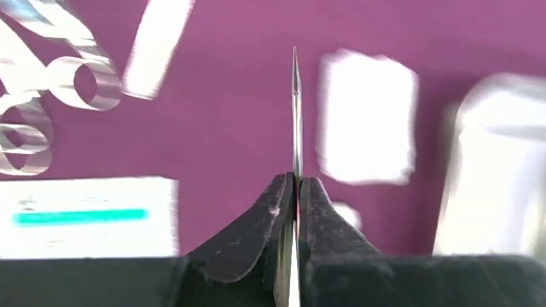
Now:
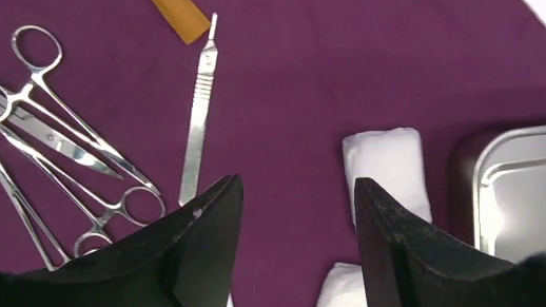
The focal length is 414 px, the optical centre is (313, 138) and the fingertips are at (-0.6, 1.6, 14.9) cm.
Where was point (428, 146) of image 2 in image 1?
[425, 93]
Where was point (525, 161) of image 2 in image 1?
[506, 126]
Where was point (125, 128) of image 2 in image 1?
out of view
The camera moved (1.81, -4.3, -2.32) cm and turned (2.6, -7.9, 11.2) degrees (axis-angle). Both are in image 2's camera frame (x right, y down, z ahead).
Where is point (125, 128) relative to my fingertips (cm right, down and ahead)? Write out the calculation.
Match in image 1: out of view, so can't triangulate
Depth by eye ≈ 25.6 cm
Right of the camera = (x - centre x) · depth / focal length = (125 - 313) · 25.6 / 414 = -11.6 cm
Down from the camera = (y - centre y) · depth / focal length = (128 - 138) · 25.6 / 414 = -0.6 cm
Offset = (right, down, depth) - fingertips = (-11.6, -0.6, 25.6) - (-0.6, 1.6, 14.9) = (-11.0, -2.2, 10.7) cm
Would closing now pinch that exact spot? no
